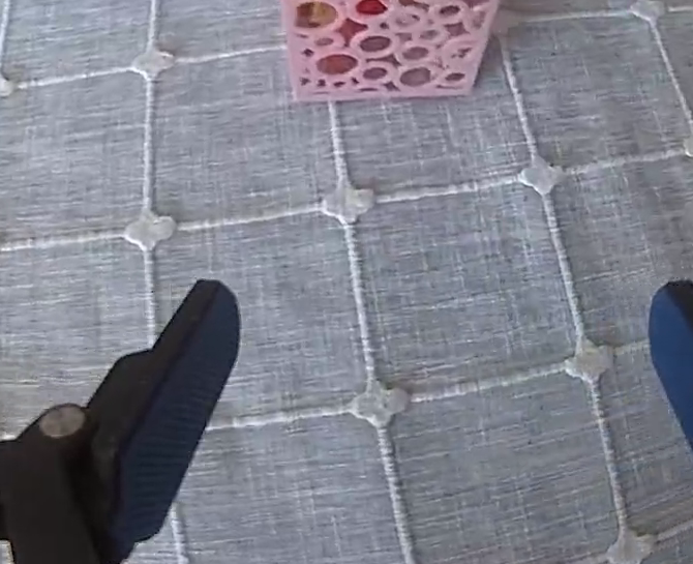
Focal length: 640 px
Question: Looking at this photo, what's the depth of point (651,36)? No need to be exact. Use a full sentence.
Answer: The z-distance from the camera to point (651,36) is 9 inches.

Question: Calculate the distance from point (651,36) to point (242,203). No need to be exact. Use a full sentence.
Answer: A string stretched from point (651,36) to point (242,203) would measure 7 inches.

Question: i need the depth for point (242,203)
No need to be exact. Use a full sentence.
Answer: The picture puts point (242,203) at a depth of 9 inches.

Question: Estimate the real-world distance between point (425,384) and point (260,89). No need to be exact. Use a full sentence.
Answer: A string stretched from point (425,384) to point (260,89) would measure 5 inches.

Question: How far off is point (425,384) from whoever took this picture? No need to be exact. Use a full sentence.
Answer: Point (425,384) has a depth from the camera of 8 inches.

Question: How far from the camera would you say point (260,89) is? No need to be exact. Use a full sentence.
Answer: From the viewpoint of this photo, point (260,89) is 9 inches away.

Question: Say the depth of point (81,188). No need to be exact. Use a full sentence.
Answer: From the viewpoint of this photo, point (81,188) is 9 inches away.

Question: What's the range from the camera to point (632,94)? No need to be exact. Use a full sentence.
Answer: Along the camera's viewing axis, point (632,94) is 9 inches out.

